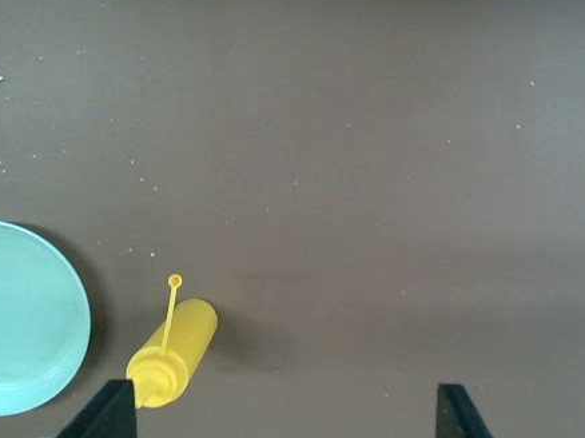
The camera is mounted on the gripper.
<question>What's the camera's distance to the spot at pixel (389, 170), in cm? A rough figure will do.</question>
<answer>52 cm.</answer>
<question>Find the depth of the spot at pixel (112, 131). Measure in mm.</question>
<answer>523 mm.</answer>
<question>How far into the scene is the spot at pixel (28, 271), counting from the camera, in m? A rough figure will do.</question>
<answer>0.54 m.</answer>
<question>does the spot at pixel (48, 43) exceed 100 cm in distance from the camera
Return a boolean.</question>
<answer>False</answer>
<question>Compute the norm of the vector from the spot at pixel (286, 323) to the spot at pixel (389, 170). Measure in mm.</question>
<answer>191 mm.</answer>
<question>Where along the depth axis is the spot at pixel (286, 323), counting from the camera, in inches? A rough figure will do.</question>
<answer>21 in.</answer>
